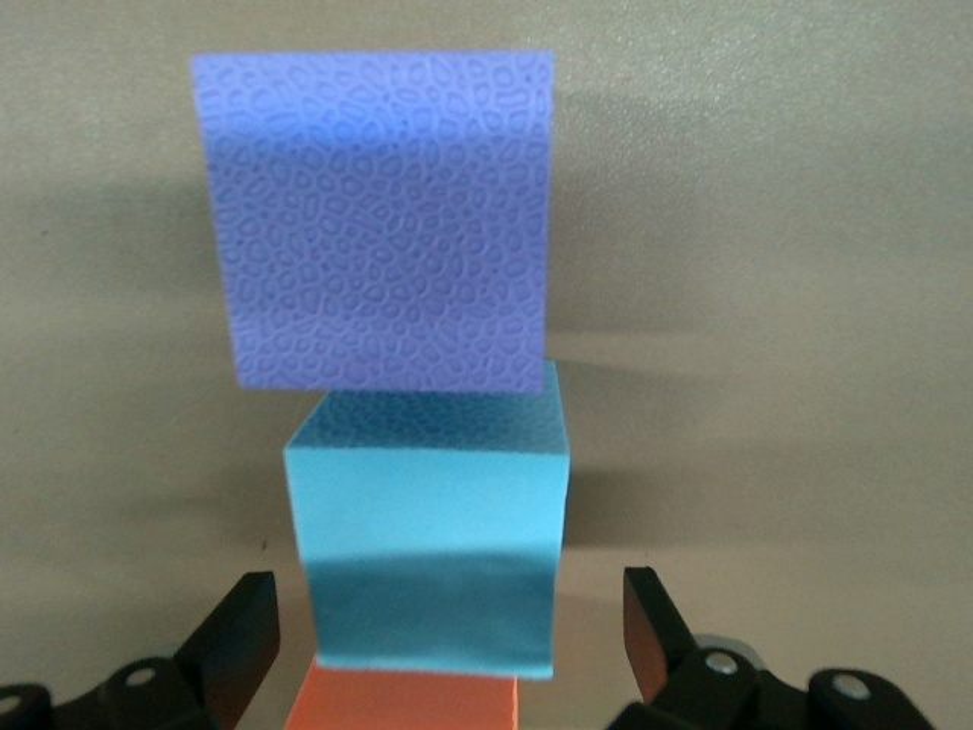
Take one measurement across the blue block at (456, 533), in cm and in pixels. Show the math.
Real size ≈ 5.9 cm
Edges: (300, 555), (564, 518)
Size in pixels = sqrt((564 - 300)^2 + (555 - 518)^2) = 267 px
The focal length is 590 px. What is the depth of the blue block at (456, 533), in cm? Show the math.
Distance = focal length * real size / size in pixels = 590 * 5.9 / 267 = 13.0 cm
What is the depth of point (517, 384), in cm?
10.7
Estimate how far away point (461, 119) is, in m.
0.09
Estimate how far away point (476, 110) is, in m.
0.09
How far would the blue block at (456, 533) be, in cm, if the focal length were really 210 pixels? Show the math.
Distance = focal length * real size / size in pixels = 210 * 5.9 / 267 = 4.6 cm
